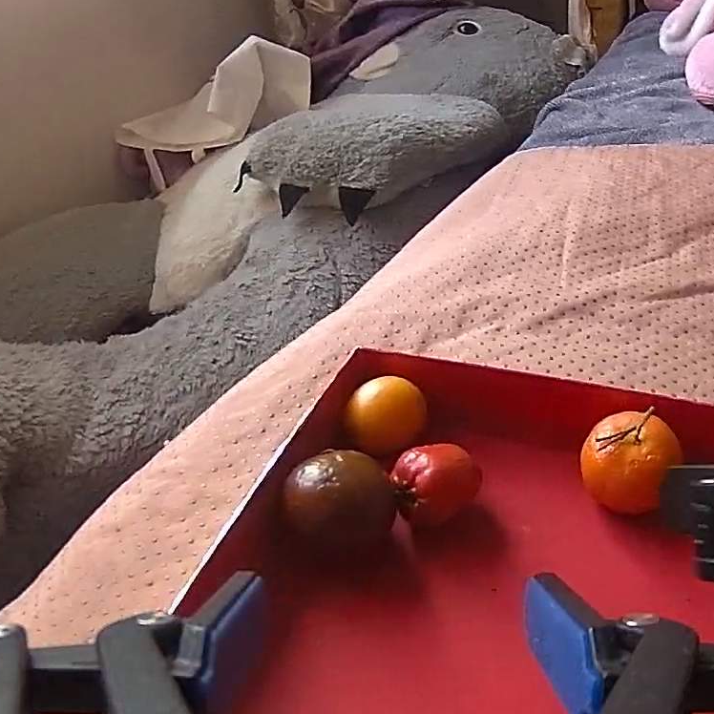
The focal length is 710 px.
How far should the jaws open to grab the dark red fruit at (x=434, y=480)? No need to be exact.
3 centimeters
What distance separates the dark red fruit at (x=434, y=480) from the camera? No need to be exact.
25 centimeters
